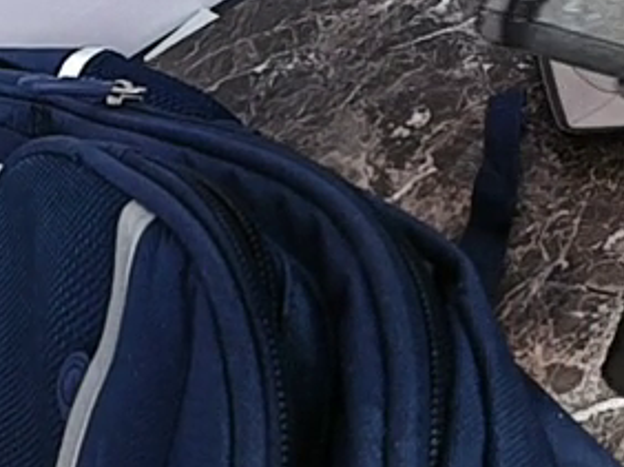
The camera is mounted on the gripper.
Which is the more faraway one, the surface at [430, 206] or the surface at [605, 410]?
Of the two, the surface at [430, 206] and the surface at [605, 410], the farther is the surface at [430, 206].
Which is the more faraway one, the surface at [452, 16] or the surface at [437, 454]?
Of the two, the surface at [452, 16] and the surface at [437, 454], the farther is the surface at [452, 16].
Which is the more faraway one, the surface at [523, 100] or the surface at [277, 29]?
Of the two, the surface at [523, 100] and the surface at [277, 29], the farther is the surface at [277, 29].
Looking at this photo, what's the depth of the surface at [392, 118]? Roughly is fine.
In this image, the depth of the surface at [392, 118] is roughly 43 centimeters.
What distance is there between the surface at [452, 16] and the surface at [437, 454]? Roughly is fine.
The estimated distance from the surface at [437, 454] to the surface at [452, 16] is 42 centimeters.
